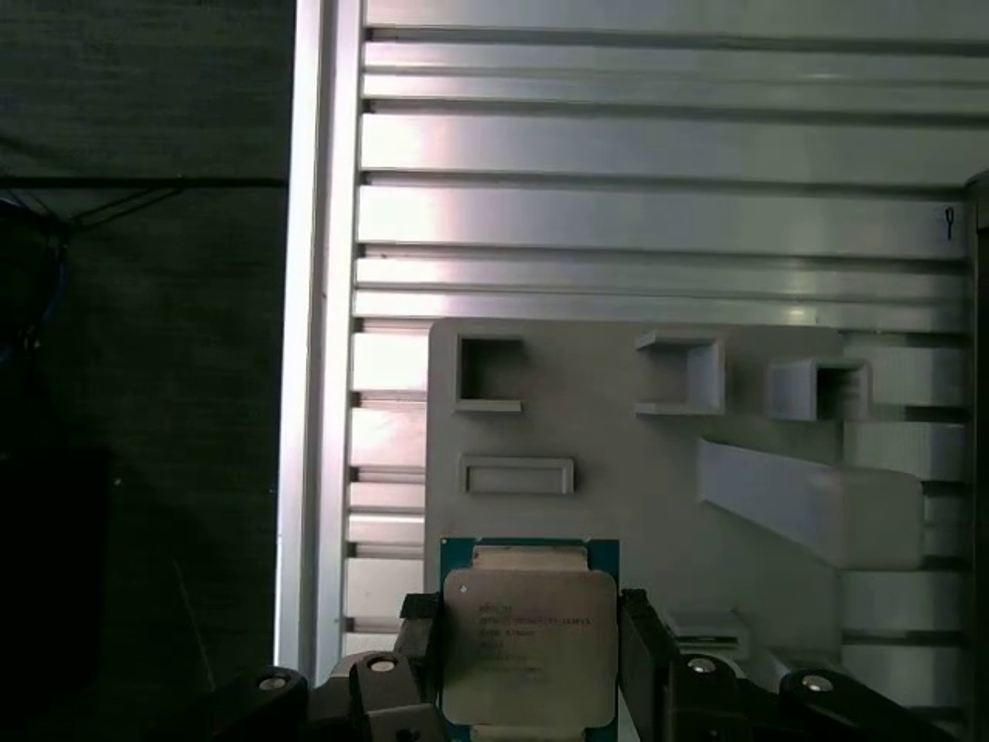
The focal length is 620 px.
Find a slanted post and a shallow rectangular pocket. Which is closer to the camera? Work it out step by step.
Slanted post: pixel (805, 504), depth ≈ 19.5 cm
Shallow rectangular pocket: pixel (519, 476), depth ≈ 30.9 cm
Compare the depths: 19.5 < 30.9
Answer: slanted post
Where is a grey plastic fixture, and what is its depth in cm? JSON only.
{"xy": [648, 464], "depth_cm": 31.9}
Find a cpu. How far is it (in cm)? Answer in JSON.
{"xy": [532, 650], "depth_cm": 14.9}
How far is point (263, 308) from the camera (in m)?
1.19
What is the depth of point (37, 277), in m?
1.12
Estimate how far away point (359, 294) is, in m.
0.33
